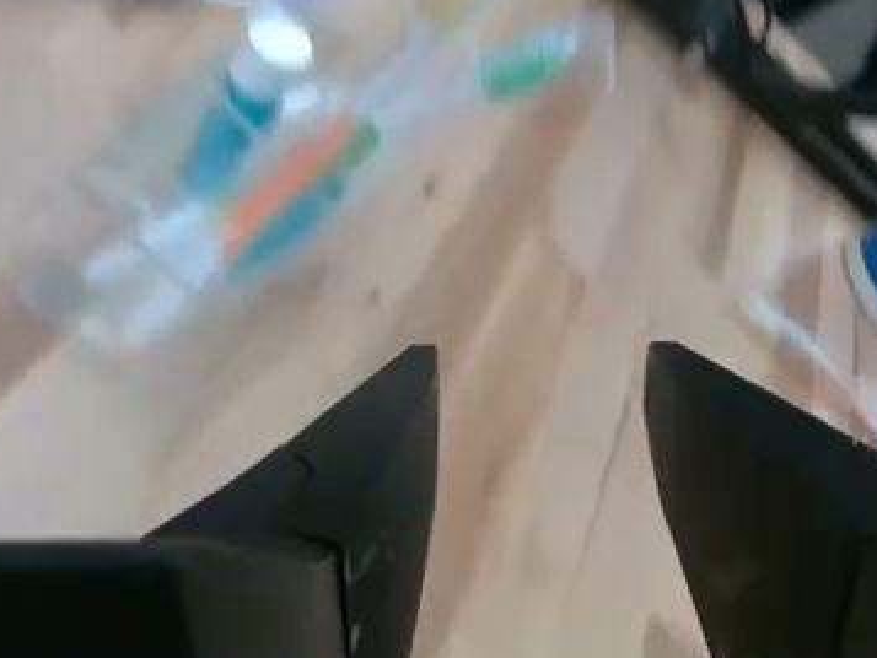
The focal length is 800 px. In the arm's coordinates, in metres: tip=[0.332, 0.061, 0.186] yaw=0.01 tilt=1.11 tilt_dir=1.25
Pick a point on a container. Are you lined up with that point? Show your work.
Container: pixel (241, 200)
Spot straight below the gripper: (159, 631)
Error right in the picture: about -0.023 m (as if seen from straight overhead; perspective puts the point's pixel right of the landing spot)
Error up in the picture: about 0.102 m
Picture right, in the arm's axes = (cos(yaw), sin(yaw)) = (cos(0.01), sin(0.01)) = (1.000, 0.010)
Picture up, in the arm's axes = (-sin(yaw), cos(yaw)) = (-0.010, 1.000)
Move = error right * picture right + error up * picture up = -0.023 * (1.000, 0.010) + 0.102 * (-0.010, 1.000) = (-0.024, 0.102) m
Goal = tip + move = (0.332, 0.061) + (-0.024, 0.102) = (0.308, 0.163) m
Distance to move = sqrt((-0.024)^2 + 0.102^2) = 0.105 m
Lined up (within 0.02 m)? 0.105 >= 0.02, so no
